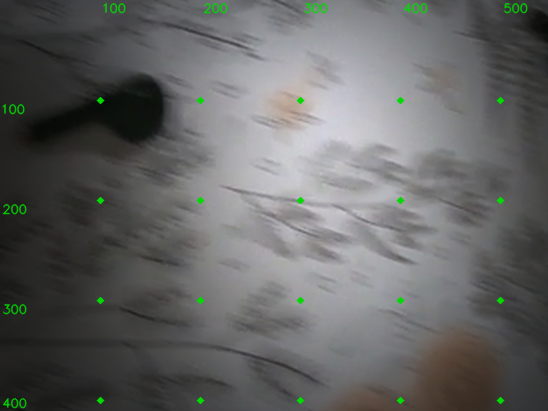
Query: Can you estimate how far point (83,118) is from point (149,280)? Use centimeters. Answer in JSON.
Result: {"answer_cm": 4.2}
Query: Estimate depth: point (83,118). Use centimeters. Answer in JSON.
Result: {"answer_cm": 14.9}
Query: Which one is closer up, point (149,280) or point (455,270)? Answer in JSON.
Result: {"answer": "point (149,280)"}
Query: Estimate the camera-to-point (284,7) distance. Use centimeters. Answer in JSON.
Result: {"answer_cm": 18.3}
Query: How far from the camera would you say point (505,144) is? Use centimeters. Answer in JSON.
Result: {"answer_cm": 23.5}
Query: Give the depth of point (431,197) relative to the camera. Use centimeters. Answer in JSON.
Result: {"answer_cm": 21.5}
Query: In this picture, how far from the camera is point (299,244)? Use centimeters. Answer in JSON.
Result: {"answer_cm": 18.7}
